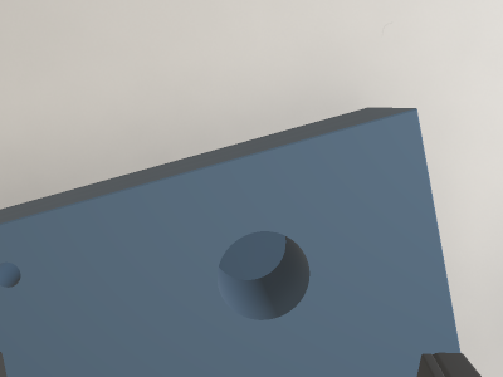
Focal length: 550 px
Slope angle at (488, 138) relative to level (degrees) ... 0
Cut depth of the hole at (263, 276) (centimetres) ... 4.3
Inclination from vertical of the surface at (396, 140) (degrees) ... 90
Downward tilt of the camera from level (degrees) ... 79
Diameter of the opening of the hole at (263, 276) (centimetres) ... 3.1
